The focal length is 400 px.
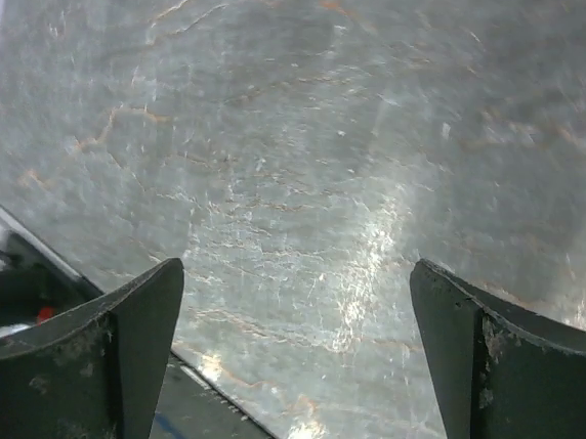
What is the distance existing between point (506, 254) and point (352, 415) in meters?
0.140

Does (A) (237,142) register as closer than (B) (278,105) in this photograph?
No

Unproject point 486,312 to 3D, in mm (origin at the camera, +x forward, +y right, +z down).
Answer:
(92, 45, 22)

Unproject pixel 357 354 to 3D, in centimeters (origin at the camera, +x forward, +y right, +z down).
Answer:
(25.5, 4.1, 8.7)

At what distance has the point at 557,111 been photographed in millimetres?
197

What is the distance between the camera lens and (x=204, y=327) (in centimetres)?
32.7

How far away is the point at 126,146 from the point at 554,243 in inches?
13.83

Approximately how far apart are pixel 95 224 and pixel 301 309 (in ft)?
0.821

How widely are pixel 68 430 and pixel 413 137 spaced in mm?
215

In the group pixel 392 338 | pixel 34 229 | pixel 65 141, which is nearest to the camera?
pixel 392 338

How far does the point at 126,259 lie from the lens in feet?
1.250

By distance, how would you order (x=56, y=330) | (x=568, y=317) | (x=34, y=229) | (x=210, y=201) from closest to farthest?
(x=56, y=330) → (x=568, y=317) → (x=210, y=201) → (x=34, y=229)

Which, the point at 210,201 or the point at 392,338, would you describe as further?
the point at 210,201

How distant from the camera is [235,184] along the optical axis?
309 mm

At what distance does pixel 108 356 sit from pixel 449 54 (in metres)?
0.224

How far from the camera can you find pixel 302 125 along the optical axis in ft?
0.907

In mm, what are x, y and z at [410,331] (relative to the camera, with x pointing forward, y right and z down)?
(237, 70, 67)

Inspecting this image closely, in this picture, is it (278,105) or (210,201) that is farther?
(210,201)

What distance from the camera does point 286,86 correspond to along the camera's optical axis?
0.930 feet

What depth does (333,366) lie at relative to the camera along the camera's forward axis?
265 millimetres

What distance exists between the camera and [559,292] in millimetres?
196

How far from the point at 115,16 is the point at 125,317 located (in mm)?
386

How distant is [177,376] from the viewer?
343mm
